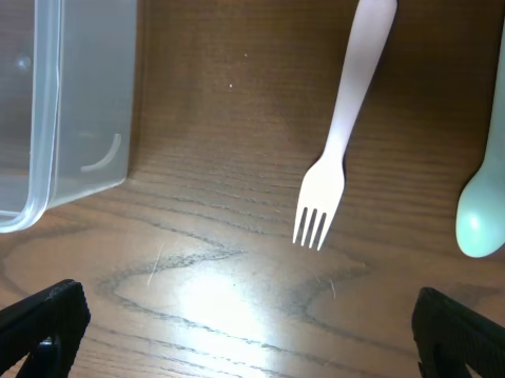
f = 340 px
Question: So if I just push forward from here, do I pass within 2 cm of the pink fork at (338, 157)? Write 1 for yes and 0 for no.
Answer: 0

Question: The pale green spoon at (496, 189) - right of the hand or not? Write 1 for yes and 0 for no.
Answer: 1

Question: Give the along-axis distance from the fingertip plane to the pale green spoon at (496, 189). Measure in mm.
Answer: approx. 109 mm

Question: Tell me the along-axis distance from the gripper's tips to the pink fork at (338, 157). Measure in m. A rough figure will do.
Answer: approx. 0.13 m

